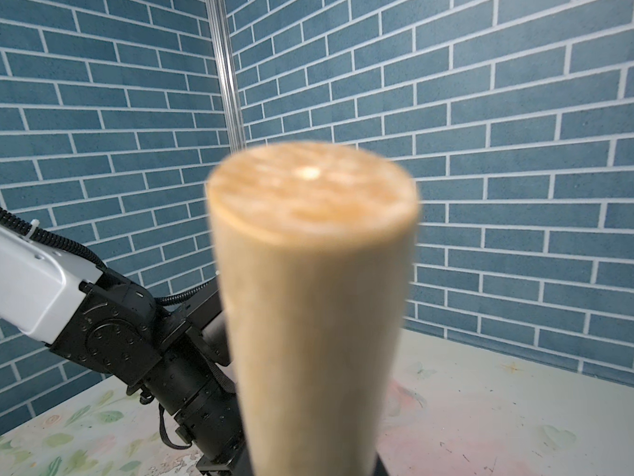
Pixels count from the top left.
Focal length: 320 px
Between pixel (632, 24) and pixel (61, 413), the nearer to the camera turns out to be pixel (632, 24).
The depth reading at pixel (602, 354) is 52.2 cm.
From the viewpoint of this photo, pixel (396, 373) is 55.5 cm away.
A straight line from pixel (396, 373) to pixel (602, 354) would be 32.3 cm long.
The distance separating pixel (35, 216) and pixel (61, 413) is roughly 34.3 cm.
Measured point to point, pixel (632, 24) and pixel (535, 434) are 50.4 cm apart.
